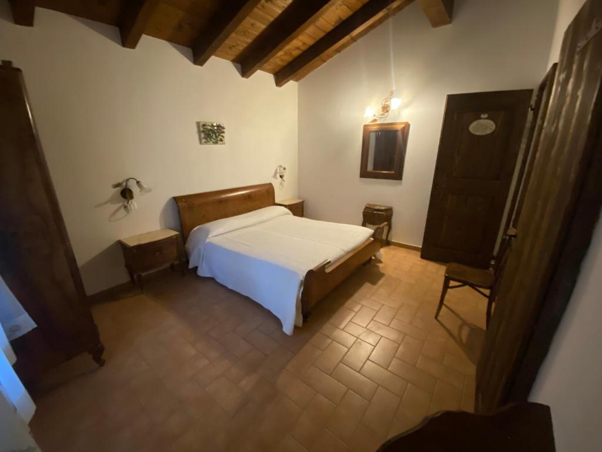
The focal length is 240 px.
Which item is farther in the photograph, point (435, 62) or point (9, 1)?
point (435, 62)

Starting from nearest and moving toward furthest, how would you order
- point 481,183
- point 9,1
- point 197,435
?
point 197,435 < point 9,1 < point 481,183

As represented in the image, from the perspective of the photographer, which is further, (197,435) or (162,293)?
(162,293)

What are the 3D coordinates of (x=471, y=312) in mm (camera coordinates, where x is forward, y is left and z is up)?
(2213, -1596, -808)

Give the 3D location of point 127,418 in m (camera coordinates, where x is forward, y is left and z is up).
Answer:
(1.37, 1.01, -1.11)

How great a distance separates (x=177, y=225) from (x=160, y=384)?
6.03 feet

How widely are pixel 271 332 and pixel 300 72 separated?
3708 mm

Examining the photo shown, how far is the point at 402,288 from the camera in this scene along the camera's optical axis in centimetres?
259

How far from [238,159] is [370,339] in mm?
2842

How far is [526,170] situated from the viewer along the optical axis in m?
2.40

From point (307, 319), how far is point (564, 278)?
5.49 feet

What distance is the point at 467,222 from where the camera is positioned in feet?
9.56

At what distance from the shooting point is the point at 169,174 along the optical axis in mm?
2758

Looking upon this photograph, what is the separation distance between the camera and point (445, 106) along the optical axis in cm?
274

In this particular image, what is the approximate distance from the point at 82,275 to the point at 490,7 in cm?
506

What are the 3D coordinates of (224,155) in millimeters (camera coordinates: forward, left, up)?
(3262, 1053, 971)

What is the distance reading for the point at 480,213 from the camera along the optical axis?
111 inches

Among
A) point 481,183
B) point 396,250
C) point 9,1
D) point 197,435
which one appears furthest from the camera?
point 396,250

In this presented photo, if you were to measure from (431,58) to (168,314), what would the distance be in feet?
13.6

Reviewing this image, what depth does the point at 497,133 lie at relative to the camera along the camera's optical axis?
2.57m

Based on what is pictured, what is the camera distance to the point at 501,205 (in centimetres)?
271

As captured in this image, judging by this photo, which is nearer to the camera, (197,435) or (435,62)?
(197,435)

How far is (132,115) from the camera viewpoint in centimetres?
240
